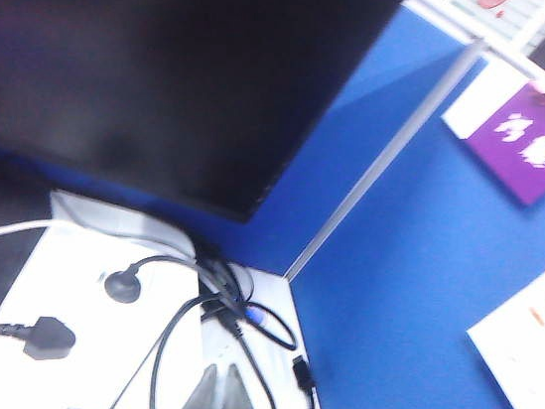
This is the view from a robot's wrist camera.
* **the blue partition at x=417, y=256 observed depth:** 561 millimeters
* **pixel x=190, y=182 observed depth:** 441 millimeters
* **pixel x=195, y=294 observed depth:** 566 millimeters
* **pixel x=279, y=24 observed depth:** 348 millimeters
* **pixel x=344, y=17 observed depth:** 353 millimeters
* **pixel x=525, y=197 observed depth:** 465 millimeters
